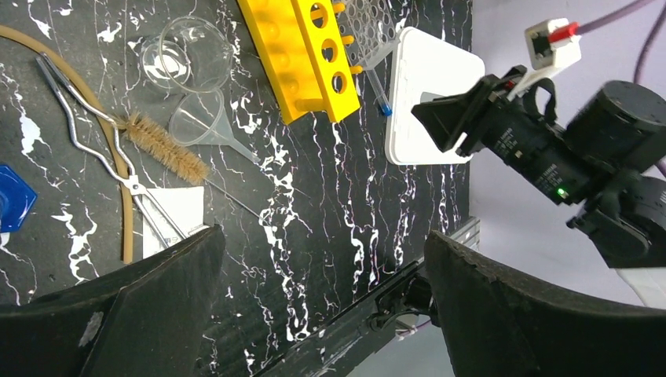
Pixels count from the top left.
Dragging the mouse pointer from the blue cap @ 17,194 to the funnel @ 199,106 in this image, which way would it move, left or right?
Right
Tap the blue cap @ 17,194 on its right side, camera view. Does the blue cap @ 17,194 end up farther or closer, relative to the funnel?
Farther
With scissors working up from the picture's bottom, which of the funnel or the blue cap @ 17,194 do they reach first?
The blue cap
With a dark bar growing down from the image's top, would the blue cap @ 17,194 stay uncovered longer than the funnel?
Yes
